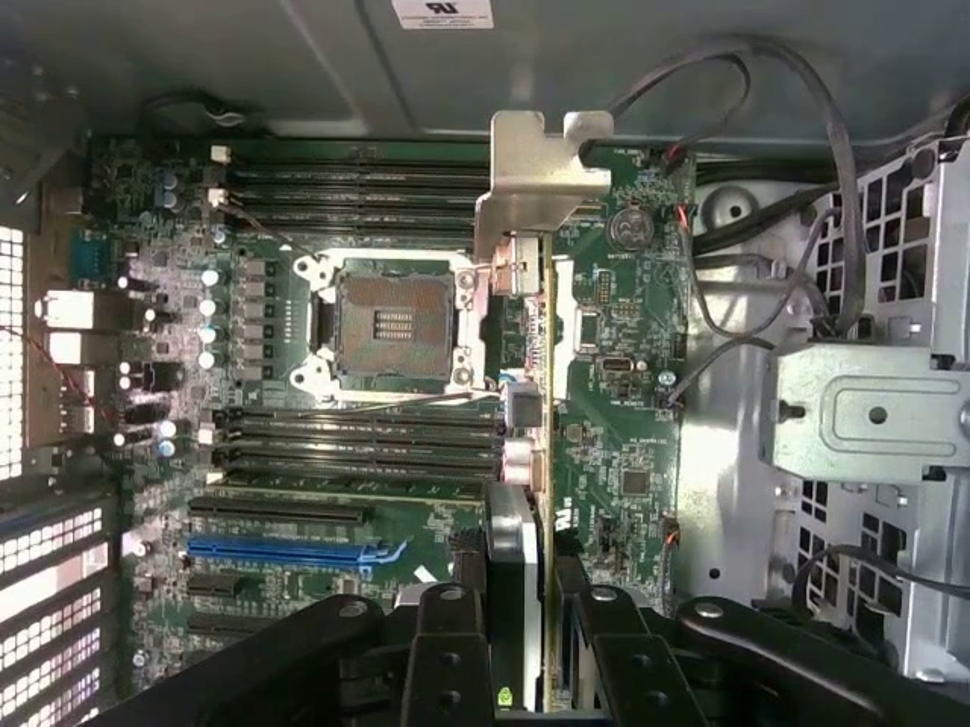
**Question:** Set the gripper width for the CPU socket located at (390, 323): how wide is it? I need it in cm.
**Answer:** roughly 8.5 cm

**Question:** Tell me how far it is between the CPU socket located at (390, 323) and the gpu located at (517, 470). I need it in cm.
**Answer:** roughly 15.8 cm

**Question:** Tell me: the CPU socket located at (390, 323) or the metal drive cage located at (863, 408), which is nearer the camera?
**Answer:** the metal drive cage

